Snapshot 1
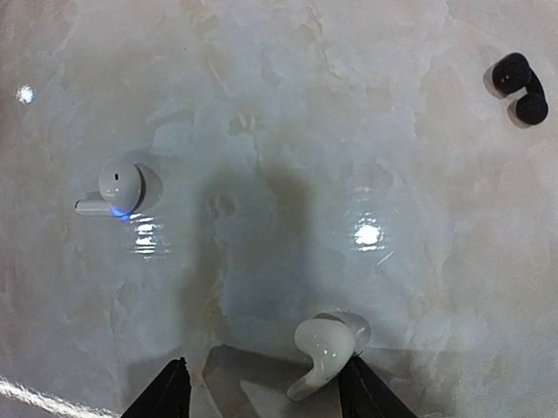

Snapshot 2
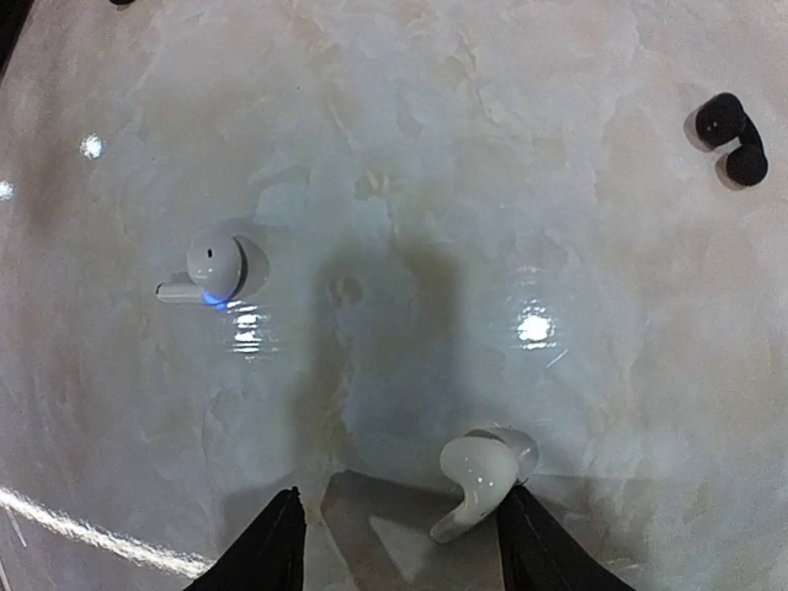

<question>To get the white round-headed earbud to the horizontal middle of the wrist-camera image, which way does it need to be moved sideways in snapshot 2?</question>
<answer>Right.</answer>
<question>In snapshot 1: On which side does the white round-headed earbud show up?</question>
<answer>Left.</answer>
